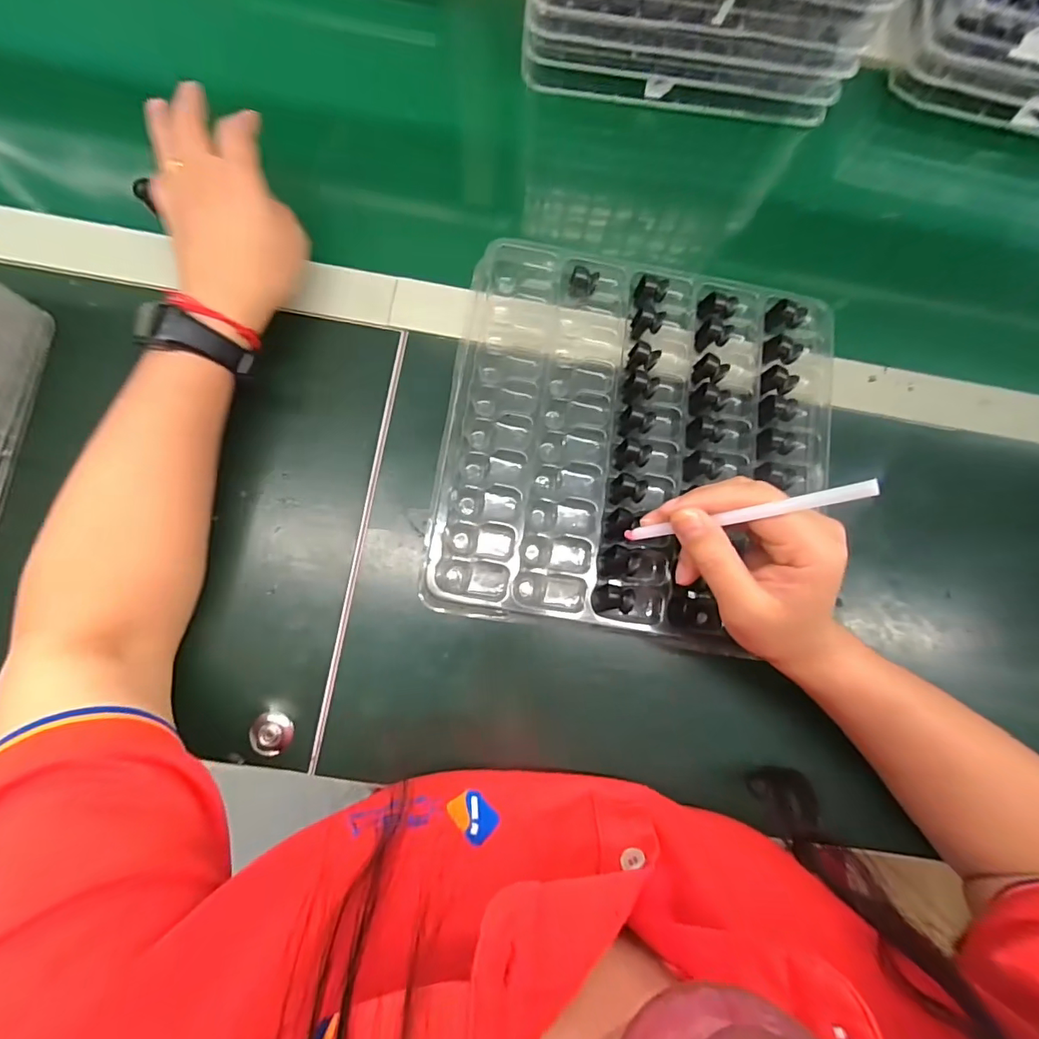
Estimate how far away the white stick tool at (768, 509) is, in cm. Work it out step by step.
Edge pixels: (626, 539), (879, 486)
True size across the line of sight ≈ 12.3 cm
Size in the image = √((879 - 626)² + (539 - 486)²) = 258 px
Focal length ≈ 480 px
Depth = focal length × true size / size in the image = 480 × 12.3 / 258 = 22.9 cm
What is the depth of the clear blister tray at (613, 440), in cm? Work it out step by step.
Edge pixels: (445, 419), (825, 485)
True size across the line of sight ≈ 26.1 cm
Size in the image = √((825 - 445)² + (485 - 419)²) = 386 px
Depth = focal length × true size / size in the image = 480 × 26.1 / 386 = 32.5 cm
